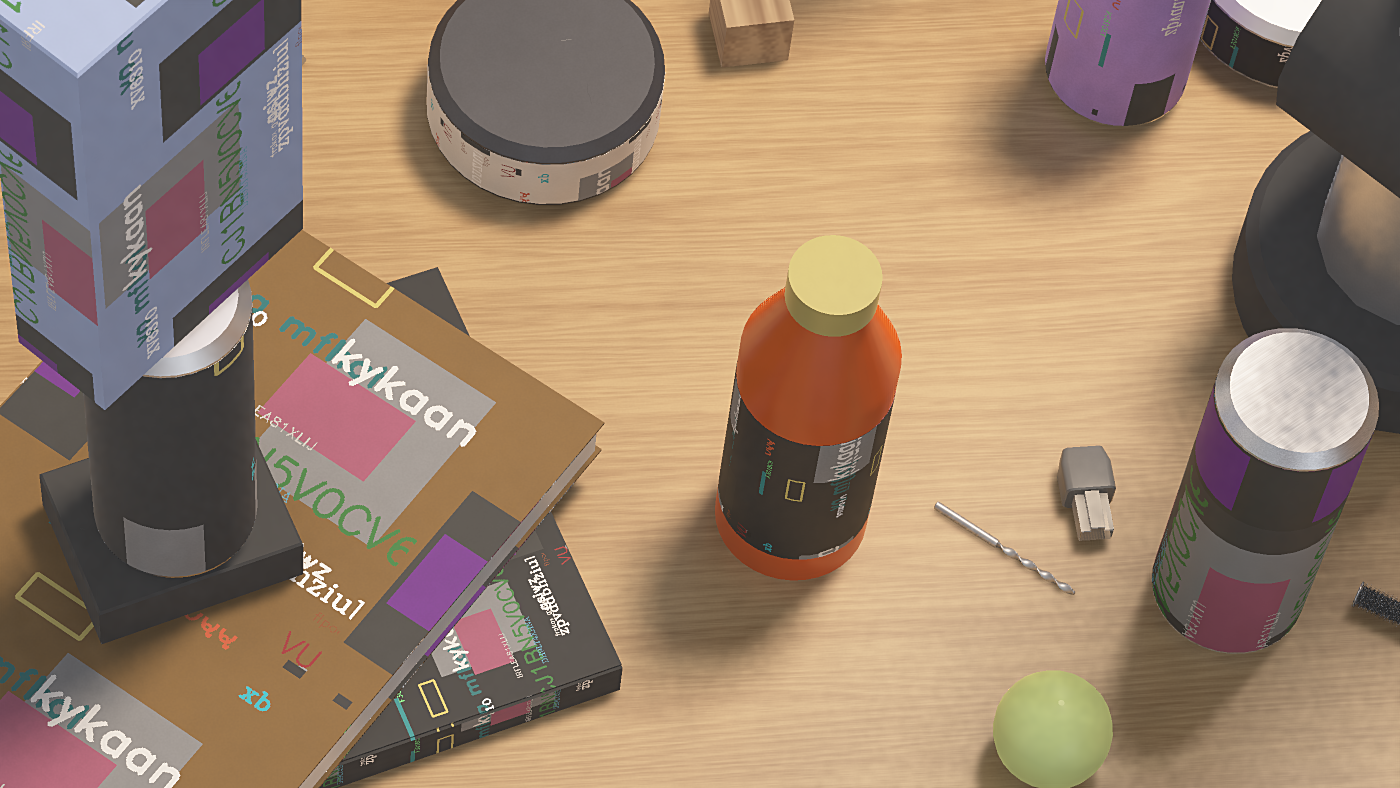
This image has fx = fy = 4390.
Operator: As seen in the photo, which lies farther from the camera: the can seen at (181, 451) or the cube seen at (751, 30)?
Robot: the cube
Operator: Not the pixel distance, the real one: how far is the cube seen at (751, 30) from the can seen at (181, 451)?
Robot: approx. 0.34 m
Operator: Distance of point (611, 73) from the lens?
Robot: approx. 1.57 m
